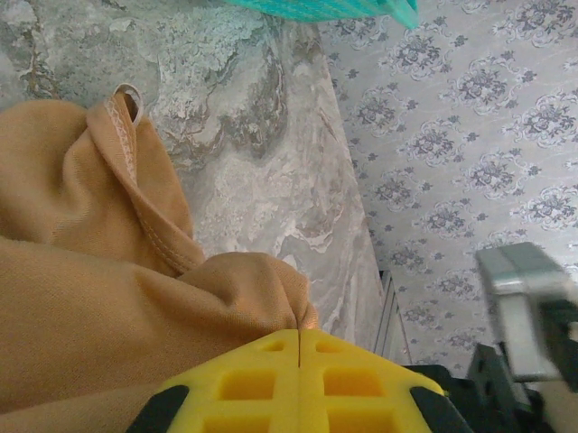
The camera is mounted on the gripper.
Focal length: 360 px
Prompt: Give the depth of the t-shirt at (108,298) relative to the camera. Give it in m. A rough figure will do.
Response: 0.09 m

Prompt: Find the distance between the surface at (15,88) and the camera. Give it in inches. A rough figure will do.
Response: 5 in

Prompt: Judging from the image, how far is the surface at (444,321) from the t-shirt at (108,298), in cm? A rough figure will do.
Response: 60 cm

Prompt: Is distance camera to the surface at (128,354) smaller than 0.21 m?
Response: yep

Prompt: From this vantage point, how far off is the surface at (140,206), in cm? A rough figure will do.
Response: 12 cm

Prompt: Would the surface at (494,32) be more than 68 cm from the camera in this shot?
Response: nope

